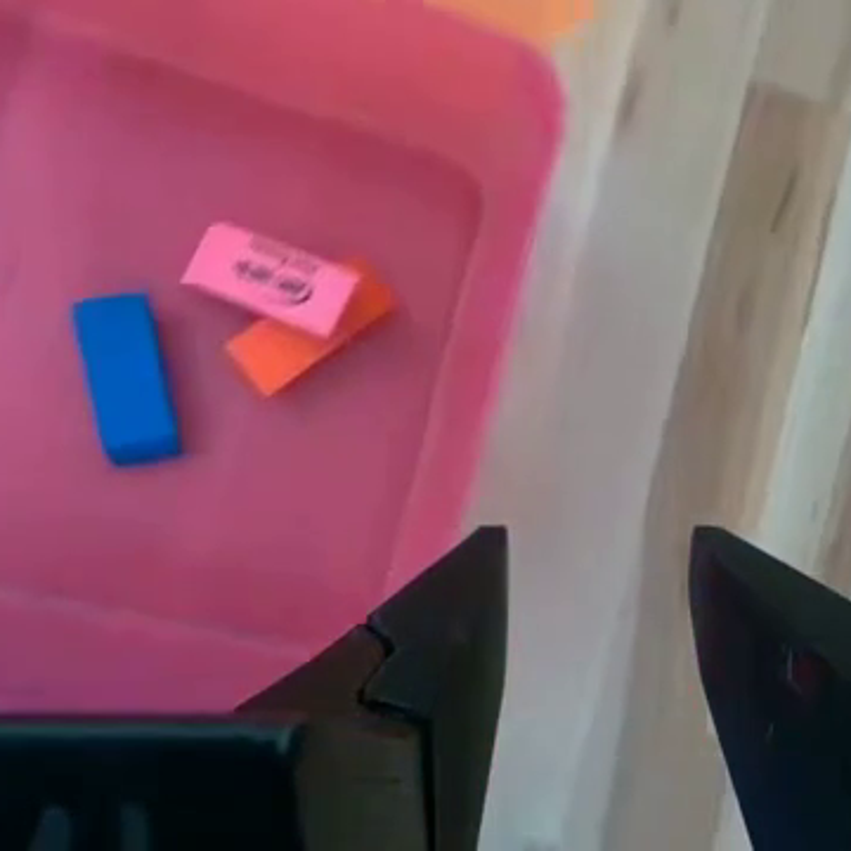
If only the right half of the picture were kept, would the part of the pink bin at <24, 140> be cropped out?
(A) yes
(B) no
A

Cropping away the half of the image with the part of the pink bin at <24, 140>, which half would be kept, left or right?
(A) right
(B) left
A

